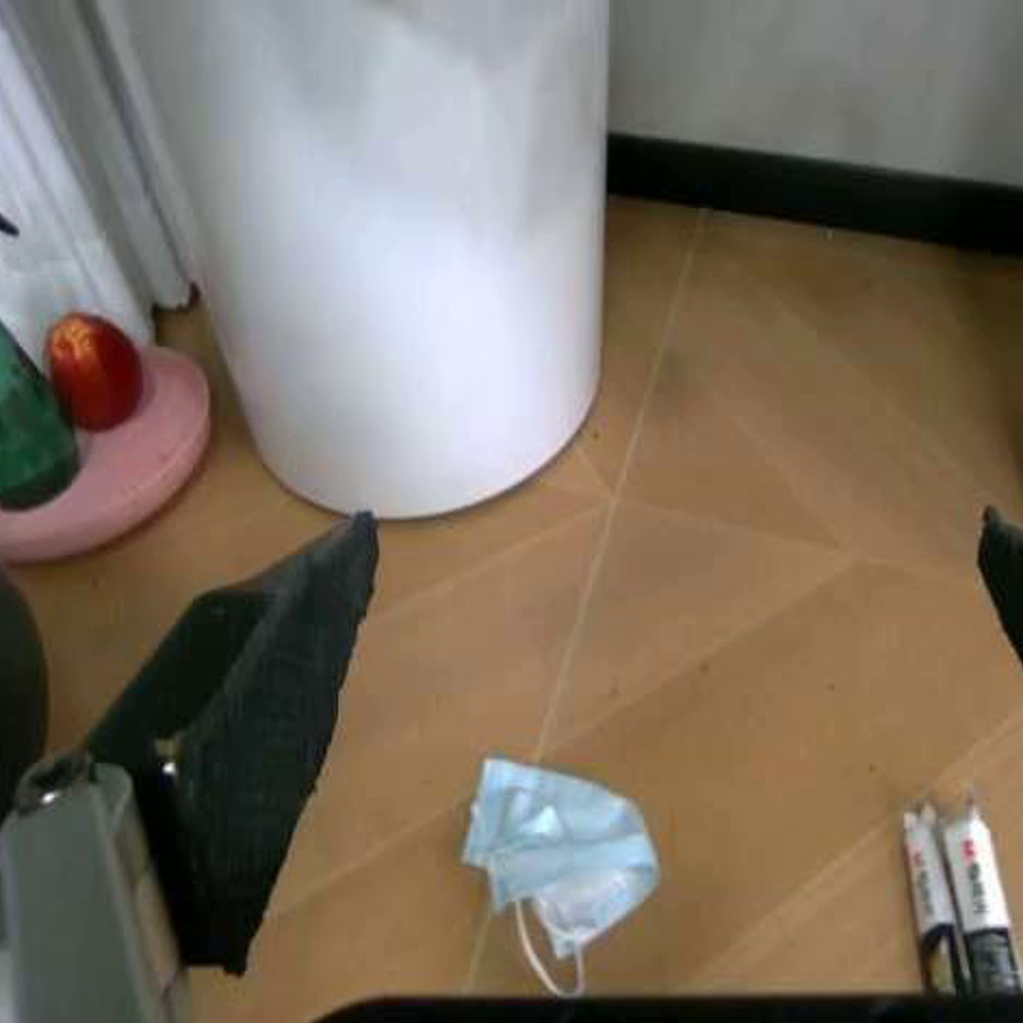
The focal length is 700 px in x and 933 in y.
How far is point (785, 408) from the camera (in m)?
0.673
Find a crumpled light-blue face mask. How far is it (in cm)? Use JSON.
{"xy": [558, 848], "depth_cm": 41.6}
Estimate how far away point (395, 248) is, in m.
0.461
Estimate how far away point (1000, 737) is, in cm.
47.4
